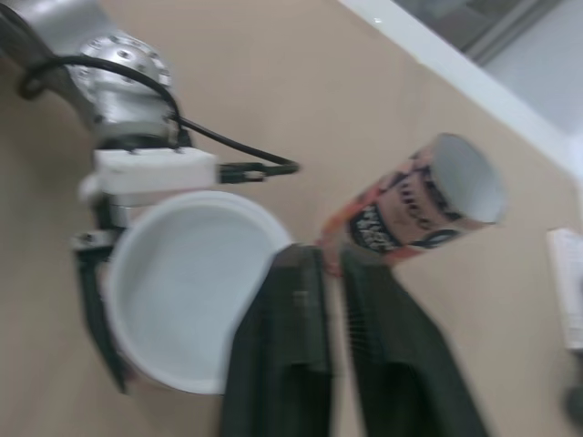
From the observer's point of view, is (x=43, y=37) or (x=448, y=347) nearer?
(x=448, y=347)

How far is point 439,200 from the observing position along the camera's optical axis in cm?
22.6

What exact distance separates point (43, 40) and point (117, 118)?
5.6cm

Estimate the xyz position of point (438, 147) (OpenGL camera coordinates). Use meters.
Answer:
(0.098, 0.050, -0.237)

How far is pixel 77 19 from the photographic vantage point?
204 millimetres

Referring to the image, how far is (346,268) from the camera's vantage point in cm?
8.2

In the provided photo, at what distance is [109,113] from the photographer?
20.9 cm

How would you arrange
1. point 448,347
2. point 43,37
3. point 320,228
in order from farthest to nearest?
point 320,228 → point 43,37 → point 448,347

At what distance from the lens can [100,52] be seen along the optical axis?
208mm

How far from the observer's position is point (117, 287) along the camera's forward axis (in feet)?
0.402

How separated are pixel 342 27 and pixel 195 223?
46.6 cm

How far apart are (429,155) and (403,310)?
191mm

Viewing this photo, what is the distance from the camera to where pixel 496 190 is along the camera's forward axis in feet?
0.807

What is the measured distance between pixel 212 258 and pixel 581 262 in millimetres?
639

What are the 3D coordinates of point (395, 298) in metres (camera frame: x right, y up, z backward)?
(0.021, -0.015, -0.071)

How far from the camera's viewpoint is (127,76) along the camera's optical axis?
21.0 centimetres

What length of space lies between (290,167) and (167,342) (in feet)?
0.447

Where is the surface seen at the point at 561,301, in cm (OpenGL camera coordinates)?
(38.2, -11.4, -49.6)

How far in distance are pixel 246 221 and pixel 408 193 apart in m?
0.151

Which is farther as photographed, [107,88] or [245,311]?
[107,88]

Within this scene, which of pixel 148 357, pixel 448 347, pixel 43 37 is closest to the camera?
pixel 448 347

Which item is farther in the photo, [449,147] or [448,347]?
[449,147]

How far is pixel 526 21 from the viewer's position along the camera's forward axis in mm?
896
